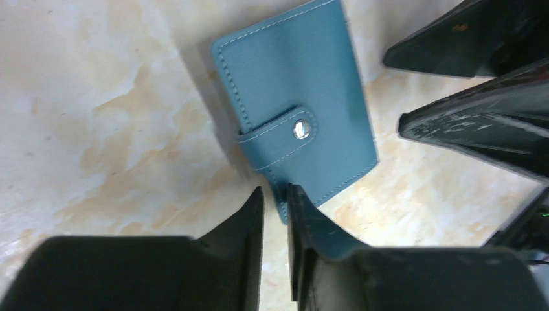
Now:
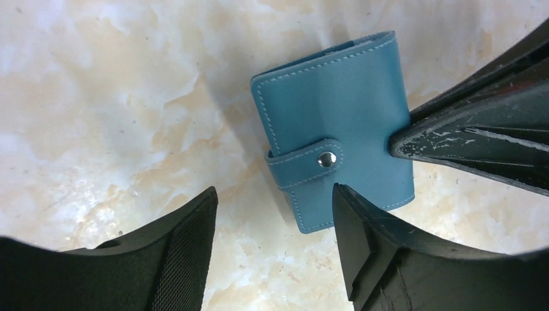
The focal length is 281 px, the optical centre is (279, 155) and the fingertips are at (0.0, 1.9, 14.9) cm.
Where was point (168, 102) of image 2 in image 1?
[99, 106]
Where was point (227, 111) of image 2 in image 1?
[183, 111]
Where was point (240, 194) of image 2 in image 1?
[207, 209]
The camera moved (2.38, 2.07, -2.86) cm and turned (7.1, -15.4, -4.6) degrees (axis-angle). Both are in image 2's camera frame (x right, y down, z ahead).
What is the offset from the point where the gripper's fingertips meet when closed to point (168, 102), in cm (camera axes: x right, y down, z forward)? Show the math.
In image 1: (99, 106)
Lens distortion: small
With the camera's turn undone = (99, 106) rotated by (-7.1, 15.4, 4.6) degrees = (196, 135)
Shift in y = 135 - 102 = 33 px
Pixels from centre = 135 - 155 = -20 px
Depth = (focal length * move down - pixels from centre * move ahead) / shift = (281 * 2.07 - (-20) * (-2.86)) / 33 = (581.67 - 57.2) / 33 = 524.47 / 33 = 15.9 cm
Right of the camera = (x - centre x) * depth / focal length = (168 - 279) * 15.9 / 281 = -6.3 cm
Down from the camera = (y - centre y) * depth / focal length = (102 - 155) * 15.9 / 281 = -3.0 cm
Offset = (right, down, depth) - fingertips = (-6.3, -3.0, 15.9) - (0.0, 1.9, 14.9) = (-6.3, -4.9, 1.0) cm
Between the fingers? no
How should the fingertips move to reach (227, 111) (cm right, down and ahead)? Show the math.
In image 1: (183, 111)
Lens distortion: small
With the camera's turn undone = (183, 111) rotated by (-7.1, 15.4, 4.6) degrees = (265, 144)
Shift in x = 265 - 227 = 38 px
Pixels from centre = 265 - 279 = -14 px
Depth = (focal length * move right - pixels from centre * move ahead) / shift = (281 * 2.38 - (-14) * (-2.86)) / 38 = (668.78 - 40.04) / 38 = 628.74 / 38 = 16.5 cm
Right of the camera = (x - centre x) * depth / focal length = (227 - 279) * 16.5 / 281 = -3.1 cm
Down from the camera = (y - centre y) * depth / focal length = (111 - 155) * 16.5 / 281 = -2.6 cm
Offset = (right, down, depth) - fingertips = (-3.1, -2.6, 16.5) - (0.0, 1.9, 14.9) = (-3.1, -4.5, 1.6) cm
Between the fingers? no
